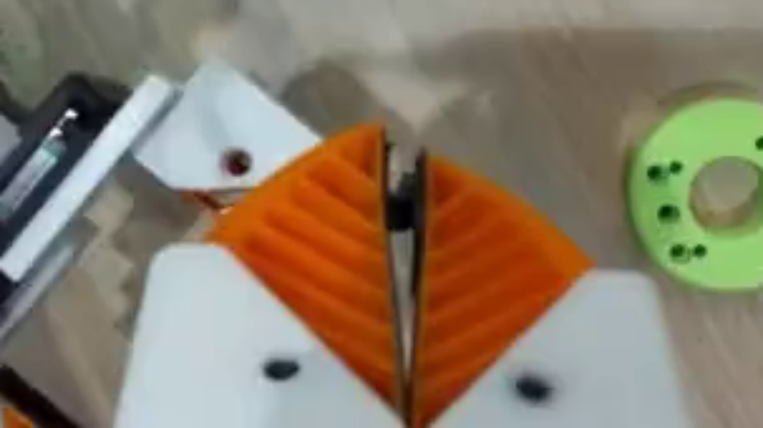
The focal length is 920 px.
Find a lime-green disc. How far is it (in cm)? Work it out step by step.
Location: (729, 258)
Edges: (726, 99), (726, 290)
Apparent span = 290 - 99 = 191 px
True span ≈ 8.7 cm
Distance from the camera = focal length × true span / apparent span = 920 × 8.7 / 191 = 41.9 cm
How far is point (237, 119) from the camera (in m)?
0.278
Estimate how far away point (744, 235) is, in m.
0.420
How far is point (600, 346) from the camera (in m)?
0.136
